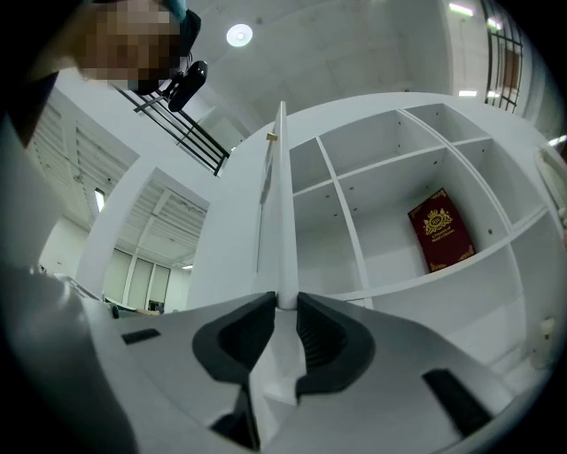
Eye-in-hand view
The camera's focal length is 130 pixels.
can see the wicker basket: no
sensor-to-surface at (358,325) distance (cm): 5
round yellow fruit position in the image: no round yellow fruit in view
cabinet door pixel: (282,204)
